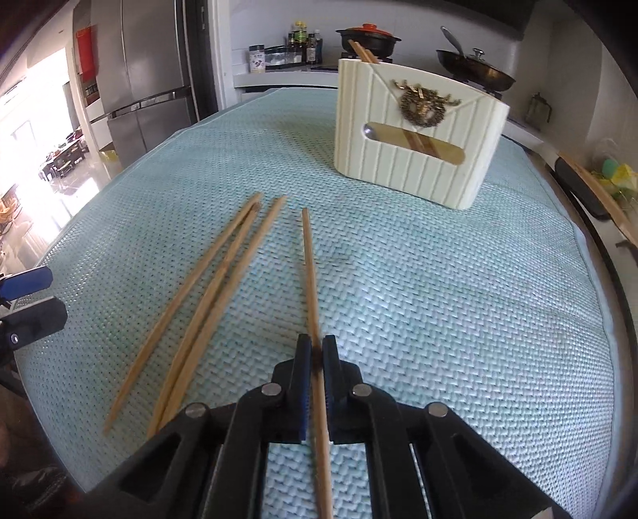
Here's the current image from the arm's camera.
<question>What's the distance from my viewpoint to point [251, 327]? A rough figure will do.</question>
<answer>14 cm</answer>
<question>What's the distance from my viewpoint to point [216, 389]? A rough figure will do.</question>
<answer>12 cm</answer>
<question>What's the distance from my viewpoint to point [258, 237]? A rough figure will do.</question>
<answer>18 cm</answer>
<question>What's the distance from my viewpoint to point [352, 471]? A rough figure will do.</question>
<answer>9 cm</answer>
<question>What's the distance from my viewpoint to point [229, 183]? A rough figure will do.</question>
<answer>24 cm</answer>
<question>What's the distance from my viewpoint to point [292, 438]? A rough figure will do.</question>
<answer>7 cm</answer>
